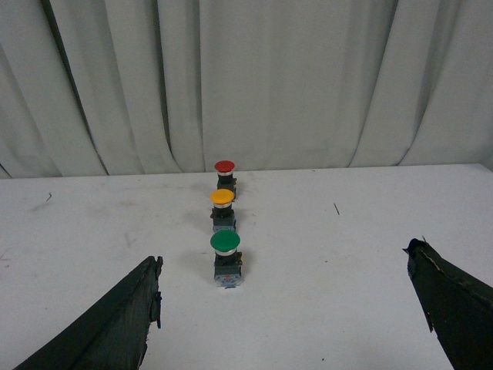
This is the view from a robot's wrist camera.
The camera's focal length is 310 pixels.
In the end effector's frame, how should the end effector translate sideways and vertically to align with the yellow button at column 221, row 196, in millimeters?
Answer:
50 to the left, then 185 down
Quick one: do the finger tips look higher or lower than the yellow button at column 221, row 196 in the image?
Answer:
lower
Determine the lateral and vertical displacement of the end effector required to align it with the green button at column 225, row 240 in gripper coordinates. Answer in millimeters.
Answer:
37 to the left, then 186 down
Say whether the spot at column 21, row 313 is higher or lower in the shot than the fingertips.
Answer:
lower
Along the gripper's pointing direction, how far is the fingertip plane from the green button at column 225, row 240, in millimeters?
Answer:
232
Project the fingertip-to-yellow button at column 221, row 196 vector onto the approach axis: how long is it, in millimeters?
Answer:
338
